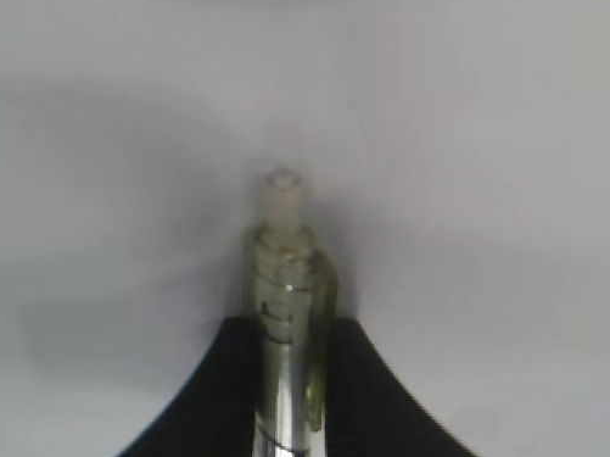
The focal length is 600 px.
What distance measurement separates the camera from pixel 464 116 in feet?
0.31

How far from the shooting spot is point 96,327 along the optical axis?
0.11 meters

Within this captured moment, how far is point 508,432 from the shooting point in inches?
5.15

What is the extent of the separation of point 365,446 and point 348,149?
4.5cm

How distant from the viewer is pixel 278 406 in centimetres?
11.1

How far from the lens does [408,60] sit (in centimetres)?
9.0

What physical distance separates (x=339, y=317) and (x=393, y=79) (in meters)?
0.04

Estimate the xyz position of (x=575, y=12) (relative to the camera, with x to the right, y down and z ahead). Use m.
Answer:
(0.039, -0.031, 0.089)

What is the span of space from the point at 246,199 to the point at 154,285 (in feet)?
0.08

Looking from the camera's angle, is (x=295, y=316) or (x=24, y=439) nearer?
(x=295, y=316)

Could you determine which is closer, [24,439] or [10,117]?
[10,117]

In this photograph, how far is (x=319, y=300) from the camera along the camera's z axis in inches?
4.13

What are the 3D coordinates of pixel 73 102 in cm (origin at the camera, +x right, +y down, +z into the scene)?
(-3.5, -1.9, 9.0)

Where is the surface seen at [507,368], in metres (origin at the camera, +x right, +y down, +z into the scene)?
(0.040, 0.028, 0.122)

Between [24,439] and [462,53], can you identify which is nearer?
[462,53]

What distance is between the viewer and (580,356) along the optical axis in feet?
0.40

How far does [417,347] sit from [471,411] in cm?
2.1

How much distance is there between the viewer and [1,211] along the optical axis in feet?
0.32

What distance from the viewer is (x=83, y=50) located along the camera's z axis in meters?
0.09

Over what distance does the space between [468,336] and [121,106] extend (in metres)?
0.08

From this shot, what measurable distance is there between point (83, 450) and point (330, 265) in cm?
6.8
